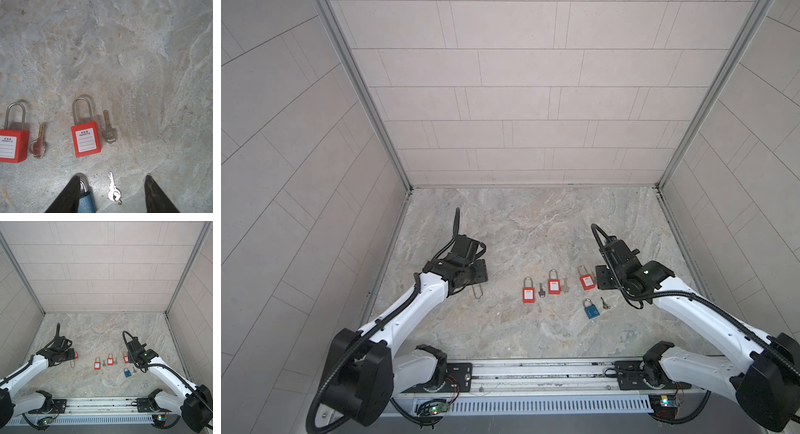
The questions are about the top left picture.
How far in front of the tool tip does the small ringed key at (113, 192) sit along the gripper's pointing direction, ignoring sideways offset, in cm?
6.1cm.
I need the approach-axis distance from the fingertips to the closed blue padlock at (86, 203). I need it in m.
0.045m from the fingertips.
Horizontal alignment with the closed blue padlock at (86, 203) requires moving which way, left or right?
Looks like left.
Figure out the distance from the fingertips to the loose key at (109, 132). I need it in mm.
Close to 110mm.
